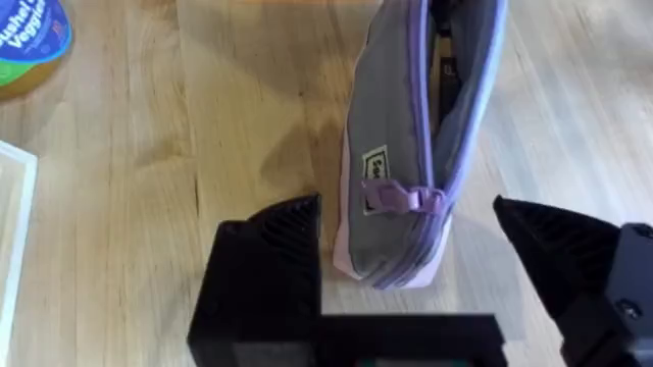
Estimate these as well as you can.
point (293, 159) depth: 29cm
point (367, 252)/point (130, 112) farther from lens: Point (130, 112)
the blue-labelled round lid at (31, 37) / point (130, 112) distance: 8cm
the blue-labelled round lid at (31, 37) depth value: 28cm
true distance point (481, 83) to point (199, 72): 22cm
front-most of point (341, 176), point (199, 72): Point (341, 176)
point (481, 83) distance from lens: 19cm
